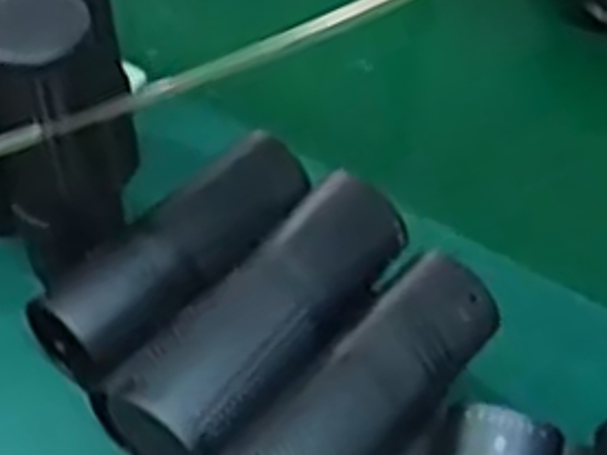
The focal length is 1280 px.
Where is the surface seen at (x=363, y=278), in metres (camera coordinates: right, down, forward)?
(0.029, 0.024, 0.608)

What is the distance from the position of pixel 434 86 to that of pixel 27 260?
632mm

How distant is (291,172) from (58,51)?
0.487 ft

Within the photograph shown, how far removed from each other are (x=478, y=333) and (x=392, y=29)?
2.371ft

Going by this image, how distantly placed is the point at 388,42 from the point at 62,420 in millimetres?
728

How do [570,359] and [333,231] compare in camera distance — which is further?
[570,359]

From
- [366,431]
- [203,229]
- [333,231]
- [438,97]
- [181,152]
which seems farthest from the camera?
[438,97]

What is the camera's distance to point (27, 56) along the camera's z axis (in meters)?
0.591

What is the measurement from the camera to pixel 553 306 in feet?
2.355

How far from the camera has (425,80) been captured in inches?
49.76

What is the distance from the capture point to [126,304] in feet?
2.072

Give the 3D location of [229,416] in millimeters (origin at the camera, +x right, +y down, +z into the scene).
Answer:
(-32, 81, 548)

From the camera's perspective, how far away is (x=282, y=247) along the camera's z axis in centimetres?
60.4

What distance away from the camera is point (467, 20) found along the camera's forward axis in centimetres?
115.7

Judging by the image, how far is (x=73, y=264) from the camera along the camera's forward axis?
668 millimetres

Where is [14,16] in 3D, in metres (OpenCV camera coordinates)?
(-0.133, -0.097, 0.603)

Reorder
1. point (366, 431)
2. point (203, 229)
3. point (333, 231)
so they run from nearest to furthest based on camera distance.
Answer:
point (366, 431)
point (333, 231)
point (203, 229)

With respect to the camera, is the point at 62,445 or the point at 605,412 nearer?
the point at 62,445

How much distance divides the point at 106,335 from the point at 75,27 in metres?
0.148

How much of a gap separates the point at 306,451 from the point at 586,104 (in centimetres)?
56.6

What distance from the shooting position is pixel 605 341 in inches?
27.89

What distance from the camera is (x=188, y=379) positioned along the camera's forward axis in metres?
0.552

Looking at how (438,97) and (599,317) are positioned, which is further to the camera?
(438,97)
